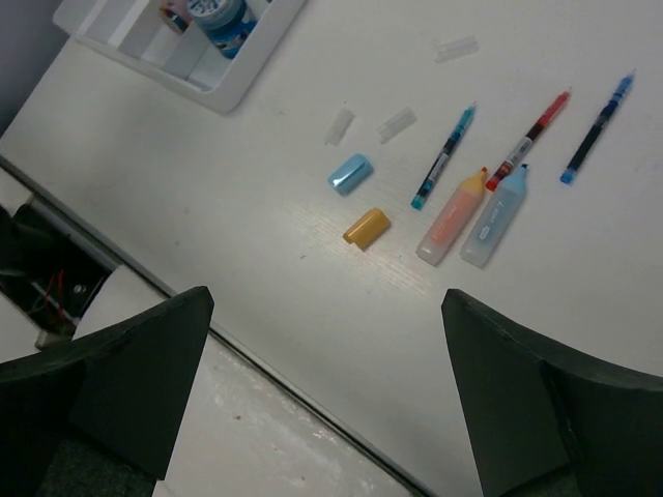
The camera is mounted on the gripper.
How far must I translate sideways so my jaws align with the blue pen near <466, 119>, in m? Answer: Right 0.128 m
Along the gripper's pointing direction, how far is the fingertip plane from the blue pen near <466, 119>, in m? Answer: 0.271 m
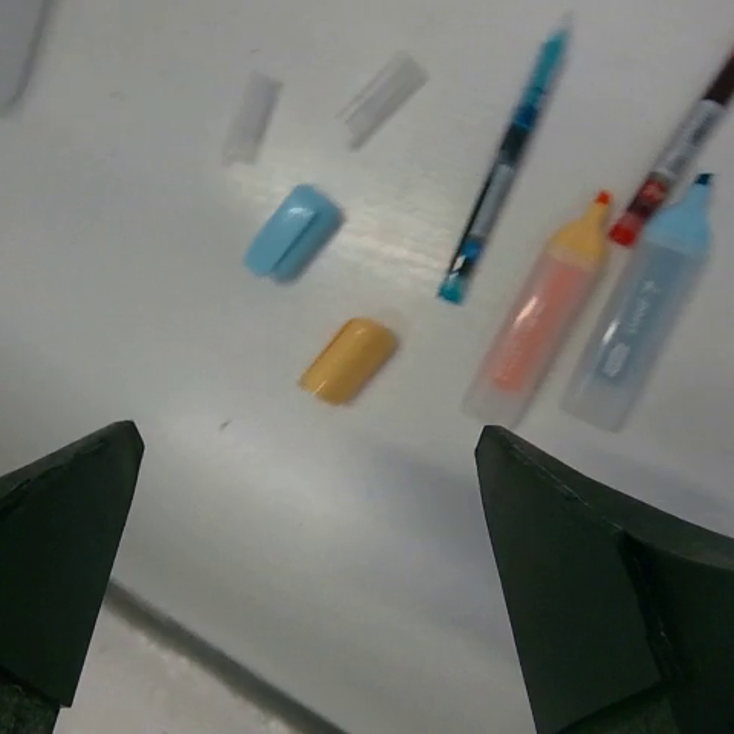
How far must I translate sideways so my jaws align with the blue pen near <662, 271>, in m? Answer: Right 0.132 m
Along the gripper's pointing direction, how far is the fingertip plane from the blue pen near <662, 271>, in m? Answer: 0.091 m
